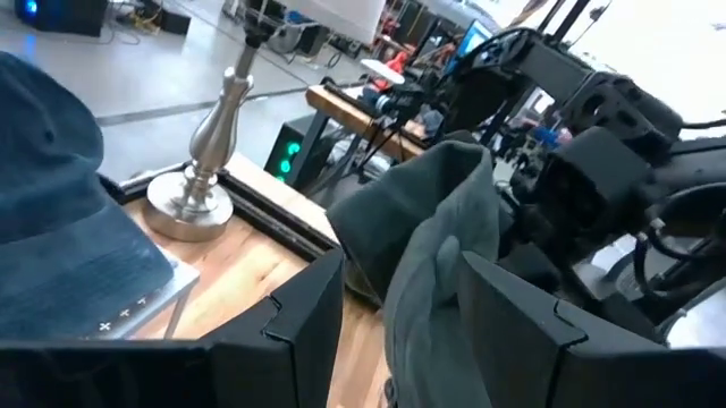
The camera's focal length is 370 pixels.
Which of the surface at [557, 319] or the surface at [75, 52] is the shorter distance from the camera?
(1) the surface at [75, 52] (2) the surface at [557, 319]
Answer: (2)
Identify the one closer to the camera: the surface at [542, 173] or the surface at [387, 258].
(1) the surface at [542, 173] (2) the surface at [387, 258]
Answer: (2)
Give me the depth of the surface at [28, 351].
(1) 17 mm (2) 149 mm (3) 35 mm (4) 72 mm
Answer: (3)
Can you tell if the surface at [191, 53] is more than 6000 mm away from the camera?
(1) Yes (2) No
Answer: (2)
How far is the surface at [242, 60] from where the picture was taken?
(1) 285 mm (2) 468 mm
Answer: (2)
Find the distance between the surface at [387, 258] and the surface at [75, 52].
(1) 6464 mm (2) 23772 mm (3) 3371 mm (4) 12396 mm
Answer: (3)
